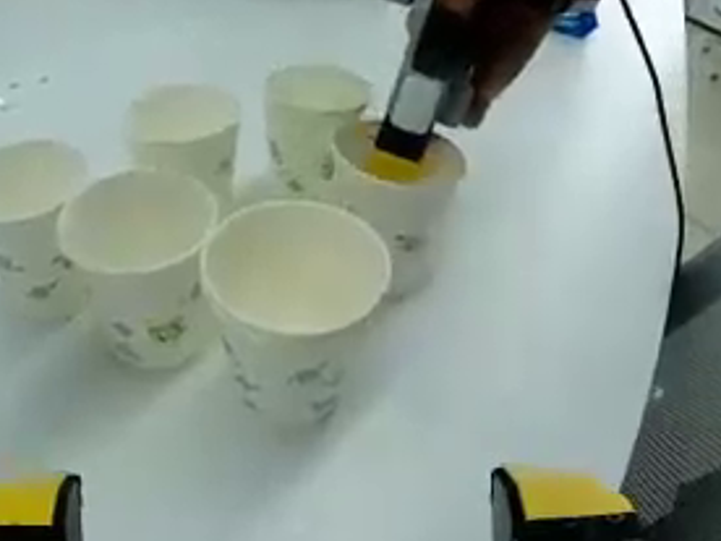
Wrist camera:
Estimate depth: the surface at (591,147).
[A] 507 mm
[B] 268 mm
Answer:
[A]
Figure out the depth difference between the surface at (393,372) and the closer surface at (322,286)
[A] 24 mm
[B] 51 mm
Answer:
[B]
Which is the more distant of the surface at (220,445) and the surface at (625,401)?
[A] the surface at (625,401)
[B] the surface at (220,445)
Answer:
[A]
Distance from camera to the surface at (385,79): does it exceed 400 mm?
[A] Yes
[B] No
Answer:
[A]
